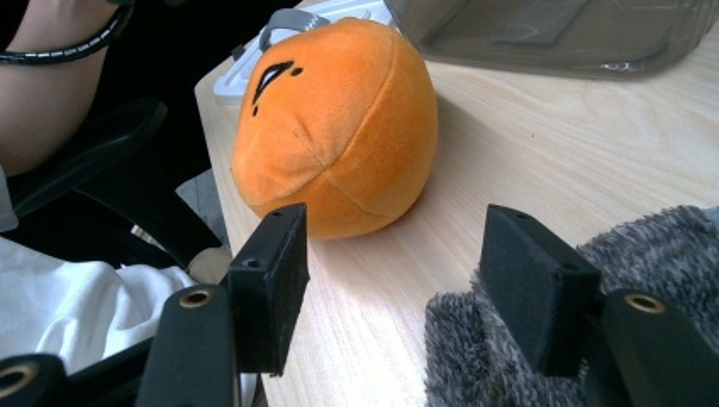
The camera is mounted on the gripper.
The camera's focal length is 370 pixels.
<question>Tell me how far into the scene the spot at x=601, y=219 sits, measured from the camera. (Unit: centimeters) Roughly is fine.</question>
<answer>17</answer>
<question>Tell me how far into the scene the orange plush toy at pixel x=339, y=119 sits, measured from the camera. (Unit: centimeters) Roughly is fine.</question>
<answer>16</answer>
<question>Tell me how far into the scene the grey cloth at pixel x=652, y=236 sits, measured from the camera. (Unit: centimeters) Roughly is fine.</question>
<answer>13</answer>
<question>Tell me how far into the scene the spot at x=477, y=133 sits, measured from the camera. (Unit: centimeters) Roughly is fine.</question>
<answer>23</answer>
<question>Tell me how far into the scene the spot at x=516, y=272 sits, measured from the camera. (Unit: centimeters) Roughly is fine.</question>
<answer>8</answer>
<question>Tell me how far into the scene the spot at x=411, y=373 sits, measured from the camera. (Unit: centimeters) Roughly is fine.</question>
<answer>17</answer>
